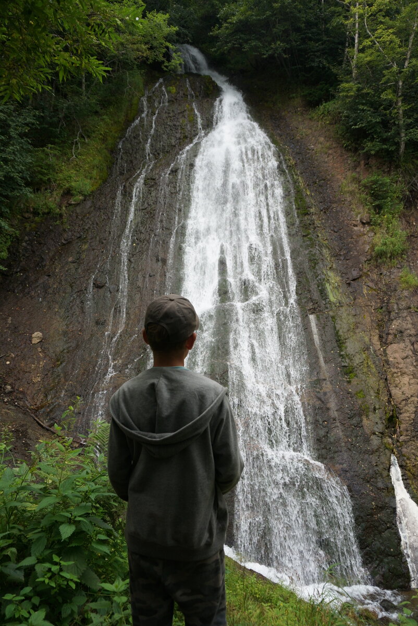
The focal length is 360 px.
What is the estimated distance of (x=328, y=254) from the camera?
10.1 metres

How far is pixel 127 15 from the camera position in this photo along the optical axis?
3.07 meters

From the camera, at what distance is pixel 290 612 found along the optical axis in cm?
309

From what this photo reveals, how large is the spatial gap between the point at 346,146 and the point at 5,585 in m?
13.8

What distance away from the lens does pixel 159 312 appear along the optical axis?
1651 millimetres

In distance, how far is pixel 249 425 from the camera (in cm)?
737

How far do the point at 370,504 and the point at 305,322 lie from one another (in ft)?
13.3

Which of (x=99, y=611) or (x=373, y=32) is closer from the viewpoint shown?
(x=99, y=611)

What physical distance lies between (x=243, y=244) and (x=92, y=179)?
590cm

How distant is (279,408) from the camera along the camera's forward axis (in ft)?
24.9

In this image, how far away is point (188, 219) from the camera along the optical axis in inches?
452

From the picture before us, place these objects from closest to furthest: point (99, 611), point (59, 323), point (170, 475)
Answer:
point (170, 475)
point (99, 611)
point (59, 323)

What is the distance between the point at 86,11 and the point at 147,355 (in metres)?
6.96

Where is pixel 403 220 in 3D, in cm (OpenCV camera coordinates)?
(540, -257, 1013)

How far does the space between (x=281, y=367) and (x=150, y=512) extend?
698cm

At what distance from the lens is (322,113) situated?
13867 millimetres

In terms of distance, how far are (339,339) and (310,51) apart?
1358 cm

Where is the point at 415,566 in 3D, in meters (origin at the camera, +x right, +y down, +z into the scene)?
(3.26, 4.00, 5.75)

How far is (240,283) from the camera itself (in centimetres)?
988

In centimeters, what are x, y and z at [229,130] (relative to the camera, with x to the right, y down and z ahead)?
(79, -715, 1431)

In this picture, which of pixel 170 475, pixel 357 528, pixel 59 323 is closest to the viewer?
pixel 170 475

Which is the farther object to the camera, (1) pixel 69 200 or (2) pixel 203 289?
(1) pixel 69 200

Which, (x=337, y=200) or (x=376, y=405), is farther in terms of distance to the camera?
(x=337, y=200)
